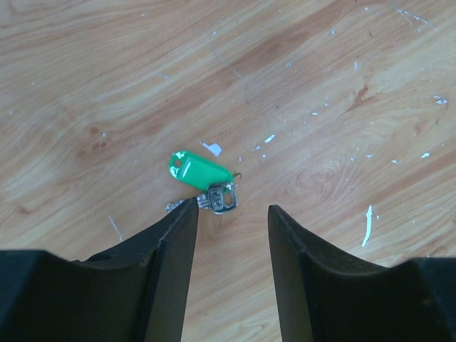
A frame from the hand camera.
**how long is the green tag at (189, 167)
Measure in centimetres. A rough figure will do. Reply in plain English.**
Judging from the image, the green tag at (189, 167) is about 4 centimetres long.

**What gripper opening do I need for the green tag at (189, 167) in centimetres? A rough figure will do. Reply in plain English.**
To grasp the green tag at (189, 167), the gripper must open about 2 centimetres.

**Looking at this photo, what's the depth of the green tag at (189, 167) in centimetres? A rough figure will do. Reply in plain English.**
The image puts the green tag at (189, 167) at a depth of 20 centimetres.

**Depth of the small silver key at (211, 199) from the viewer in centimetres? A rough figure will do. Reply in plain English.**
The small silver key at (211, 199) appears at a camera distance of 21 centimetres.

